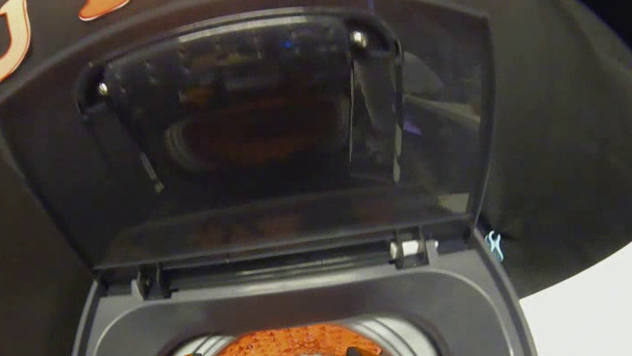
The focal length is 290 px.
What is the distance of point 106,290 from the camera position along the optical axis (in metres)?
0.233

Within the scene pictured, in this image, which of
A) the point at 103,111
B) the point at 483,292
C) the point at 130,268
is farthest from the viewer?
the point at 130,268

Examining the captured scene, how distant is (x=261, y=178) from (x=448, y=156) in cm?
15.9

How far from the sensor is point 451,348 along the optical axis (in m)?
0.207

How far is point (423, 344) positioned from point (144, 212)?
1.010 ft

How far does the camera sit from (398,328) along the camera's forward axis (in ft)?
0.831

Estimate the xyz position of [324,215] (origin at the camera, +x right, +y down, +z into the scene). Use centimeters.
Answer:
(0.8, 3.7, 24.7)

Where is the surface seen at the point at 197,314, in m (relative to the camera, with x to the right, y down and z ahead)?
(-0.110, 0.145, 0.227)

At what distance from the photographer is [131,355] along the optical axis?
185mm

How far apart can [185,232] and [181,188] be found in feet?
0.164

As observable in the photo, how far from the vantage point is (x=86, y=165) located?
0.192 m

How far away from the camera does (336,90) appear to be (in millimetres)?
200

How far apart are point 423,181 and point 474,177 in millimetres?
56

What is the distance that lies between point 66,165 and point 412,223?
0.326 meters

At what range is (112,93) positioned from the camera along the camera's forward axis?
17.1cm

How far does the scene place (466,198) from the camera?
254 mm

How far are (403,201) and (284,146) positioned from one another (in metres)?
0.116

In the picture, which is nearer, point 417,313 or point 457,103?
point 457,103

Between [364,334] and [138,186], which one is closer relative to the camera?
[138,186]

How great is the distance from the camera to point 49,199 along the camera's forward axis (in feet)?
0.639

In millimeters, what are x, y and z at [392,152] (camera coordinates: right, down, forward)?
(62, -25, 227)

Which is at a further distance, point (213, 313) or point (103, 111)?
point (213, 313)

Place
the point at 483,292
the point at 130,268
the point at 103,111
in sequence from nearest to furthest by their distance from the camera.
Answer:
the point at 103,111, the point at 483,292, the point at 130,268
